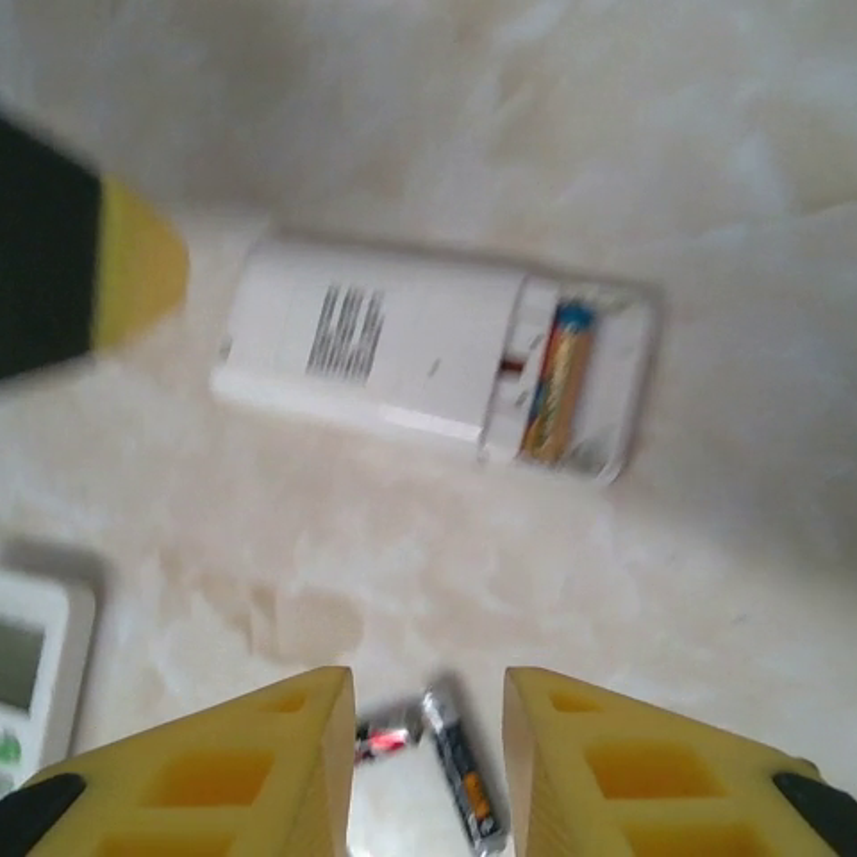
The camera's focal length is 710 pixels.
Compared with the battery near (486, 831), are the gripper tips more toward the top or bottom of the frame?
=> top
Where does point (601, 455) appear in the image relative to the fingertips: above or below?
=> above
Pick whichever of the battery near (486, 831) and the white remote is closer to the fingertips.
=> battery
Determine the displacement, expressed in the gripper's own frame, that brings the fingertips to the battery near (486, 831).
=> right by 1.5 cm, down by 9.7 cm, forward by 4.9 cm
